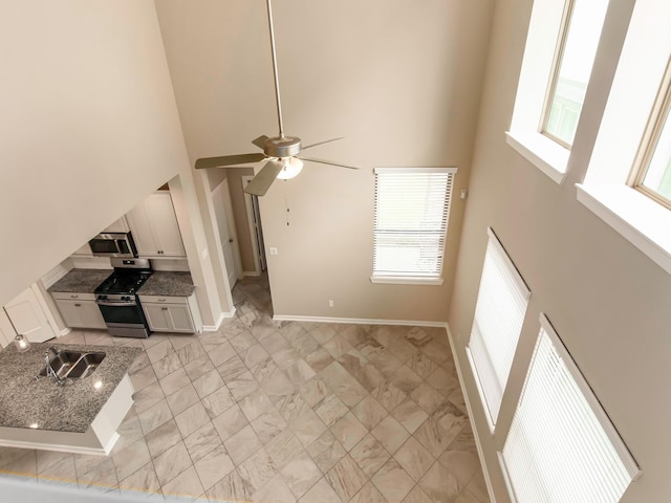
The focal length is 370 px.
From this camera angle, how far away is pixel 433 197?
4.86m

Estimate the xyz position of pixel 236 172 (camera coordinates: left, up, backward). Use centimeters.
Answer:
(171, 136, -639)

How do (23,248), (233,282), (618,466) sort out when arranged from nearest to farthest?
(618,466) < (23,248) < (233,282)

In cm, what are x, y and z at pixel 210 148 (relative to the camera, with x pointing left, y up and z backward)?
(162, 133, -479)

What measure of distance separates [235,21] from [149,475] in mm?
4998

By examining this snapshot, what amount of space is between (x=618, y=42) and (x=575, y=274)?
4.05 feet

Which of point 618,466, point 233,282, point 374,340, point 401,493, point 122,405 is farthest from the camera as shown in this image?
point 233,282

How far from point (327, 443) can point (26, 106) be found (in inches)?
162

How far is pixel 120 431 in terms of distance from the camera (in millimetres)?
4418

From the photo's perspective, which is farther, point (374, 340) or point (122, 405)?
point (374, 340)

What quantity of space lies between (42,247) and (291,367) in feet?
11.1

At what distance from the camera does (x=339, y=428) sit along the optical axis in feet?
14.4

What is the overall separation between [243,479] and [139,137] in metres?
3.73

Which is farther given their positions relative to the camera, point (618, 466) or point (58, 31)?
point (58, 31)

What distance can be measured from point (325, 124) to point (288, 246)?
5.97 ft

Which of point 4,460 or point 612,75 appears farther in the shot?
point 4,460

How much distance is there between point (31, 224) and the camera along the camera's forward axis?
2.59 metres

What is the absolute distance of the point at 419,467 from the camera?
3.94 metres

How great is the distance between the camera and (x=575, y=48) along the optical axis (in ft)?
8.75

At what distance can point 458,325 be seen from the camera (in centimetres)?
508

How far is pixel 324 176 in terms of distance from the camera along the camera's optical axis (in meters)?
4.83

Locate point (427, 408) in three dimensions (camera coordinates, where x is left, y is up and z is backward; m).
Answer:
(-1.13, -1.93, -4.56)

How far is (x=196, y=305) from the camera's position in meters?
5.70
